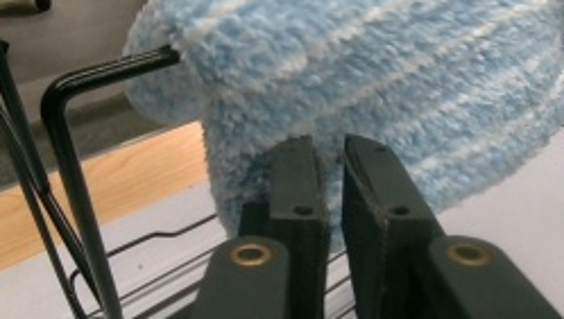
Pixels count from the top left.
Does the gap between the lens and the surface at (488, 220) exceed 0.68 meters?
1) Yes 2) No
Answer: 2
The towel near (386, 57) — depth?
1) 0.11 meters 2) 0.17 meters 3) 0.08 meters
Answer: 1
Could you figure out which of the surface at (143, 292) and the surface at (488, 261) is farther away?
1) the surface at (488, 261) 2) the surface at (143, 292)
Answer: 2
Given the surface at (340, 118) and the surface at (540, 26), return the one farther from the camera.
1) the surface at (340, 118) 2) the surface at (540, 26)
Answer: 2
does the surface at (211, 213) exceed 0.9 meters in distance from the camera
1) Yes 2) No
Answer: 2
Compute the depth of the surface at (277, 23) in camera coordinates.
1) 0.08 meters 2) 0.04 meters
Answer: 1
